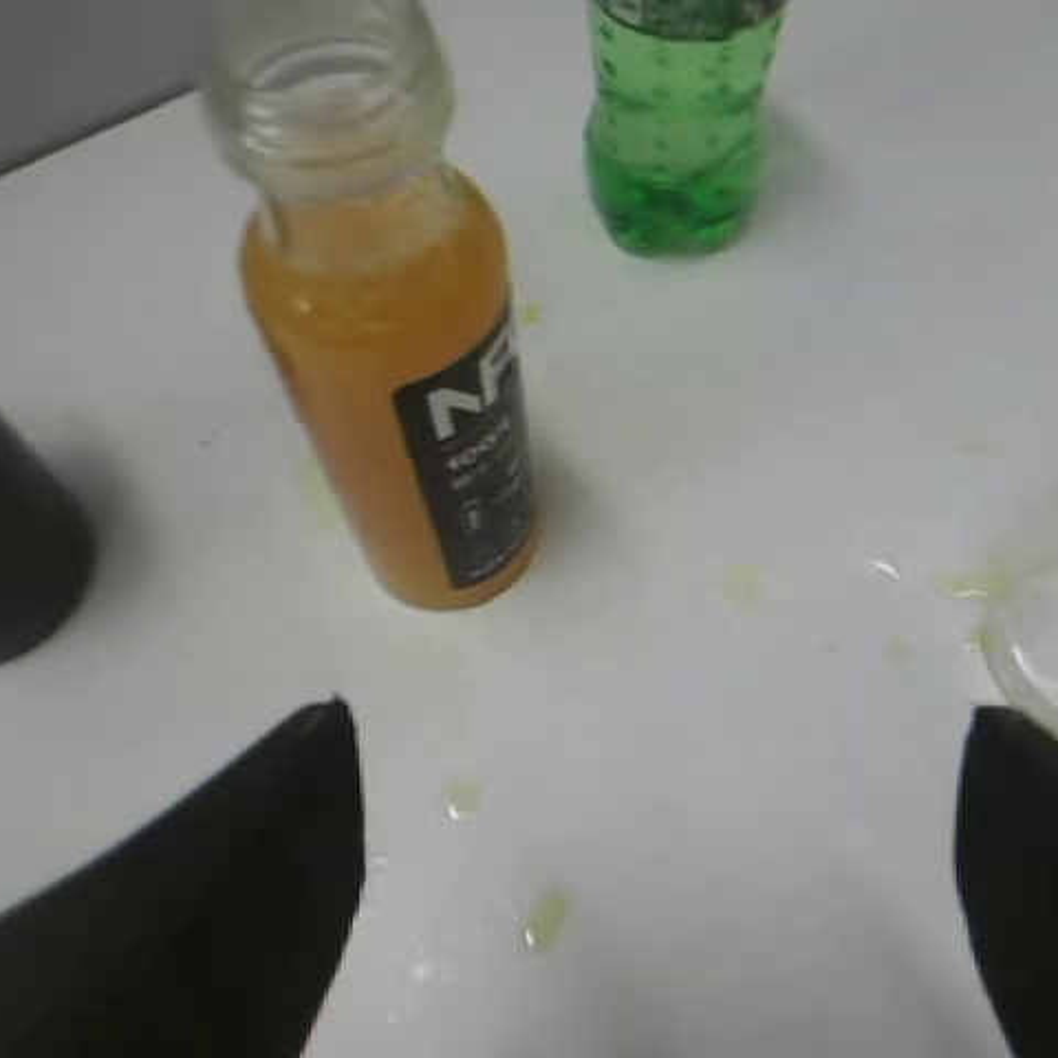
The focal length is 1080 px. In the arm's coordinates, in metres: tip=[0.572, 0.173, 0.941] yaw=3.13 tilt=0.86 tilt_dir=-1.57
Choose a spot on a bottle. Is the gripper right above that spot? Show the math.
Bottle: pixel (682, 65)
Spot straight below the gripper: (659, 954)
Gap right in the picture ≈ 0.007 m
Gap up in the picture ≈ 0.228 m
Picture right, in the arm's axes = (cos(yaw), sin(yaw)) = (cos(3.13), sin(3.13)) = (-1.000, 0.012)
Picture up, in the arm's axes = (-sin(yaw), cos(yaw)) = (-0.012, -1.000)
Move = gap right * picture right + gap up * picture up = 0.007 * (-1.000, 0.012) + 0.228 * (-0.012, -1.000) = (-0.010, -0.228) m
Goal = tip + move = (0.572, 0.173) + (-0.010, -0.228) = (0.562, -0.055) m
Distance to move = sqrt((-0.010)^2 + (-0.228)^2) = 0.228 m
Lined up (within 0.02 m)? 0.228 >= 0.02, so no
